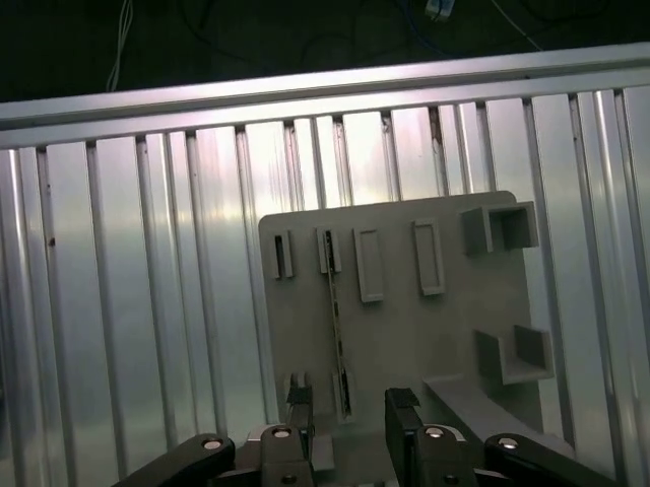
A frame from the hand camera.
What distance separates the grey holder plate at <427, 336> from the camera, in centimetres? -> Looks like 31.4 centimetres.
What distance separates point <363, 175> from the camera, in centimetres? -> Looks like 32.5 centimetres.
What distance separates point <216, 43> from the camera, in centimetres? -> Looks like 112.9 centimetres.
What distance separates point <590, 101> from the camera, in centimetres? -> Looks like 33.3 centimetres.
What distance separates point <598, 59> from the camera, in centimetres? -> Looks like 33.2 centimetres.
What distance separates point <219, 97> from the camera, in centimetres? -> Looks like 32.2 centimetres.
